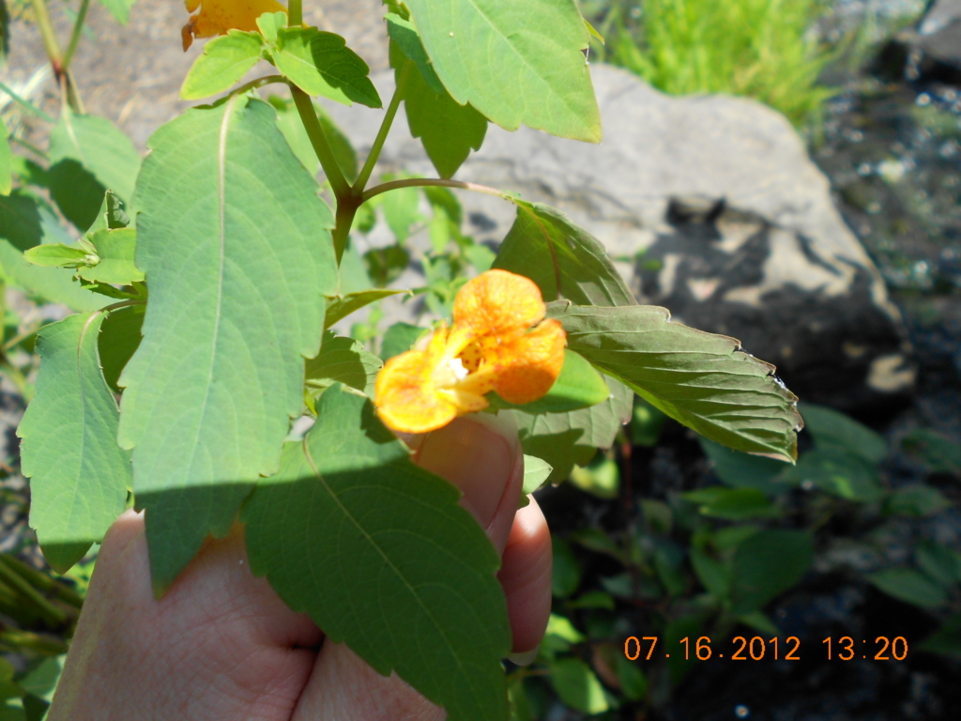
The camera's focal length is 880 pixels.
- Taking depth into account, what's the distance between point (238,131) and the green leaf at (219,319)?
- 3.2 centimetres
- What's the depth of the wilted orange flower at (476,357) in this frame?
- 15.3 centimetres
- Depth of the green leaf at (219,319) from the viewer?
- 14.2 centimetres
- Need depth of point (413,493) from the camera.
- 14.1 centimetres
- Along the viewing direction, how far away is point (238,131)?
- 14.7 centimetres
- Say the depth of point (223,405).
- 14.1 centimetres
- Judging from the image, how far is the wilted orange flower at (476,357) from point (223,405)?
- 4.3 centimetres
